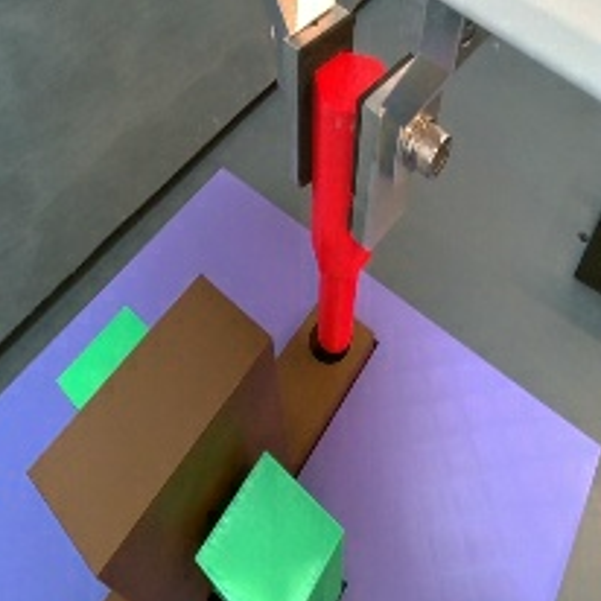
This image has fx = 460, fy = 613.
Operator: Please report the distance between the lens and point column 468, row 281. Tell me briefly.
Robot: The depth of point column 468, row 281 is 11.8 inches.
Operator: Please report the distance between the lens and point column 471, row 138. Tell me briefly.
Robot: The depth of point column 471, row 138 is 14.4 inches.
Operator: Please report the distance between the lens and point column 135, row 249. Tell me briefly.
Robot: The depth of point column 135, row 249 is 13.1 inches.
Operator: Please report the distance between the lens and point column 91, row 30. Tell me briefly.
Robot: The depth of point column 91, row 30 is 12.9 inches.
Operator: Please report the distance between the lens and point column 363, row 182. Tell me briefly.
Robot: The depth of point column 363, row 182 is 4.6 inches.
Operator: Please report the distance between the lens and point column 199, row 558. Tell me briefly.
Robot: The depth of point column 199, row 558 is 5.0 inches.
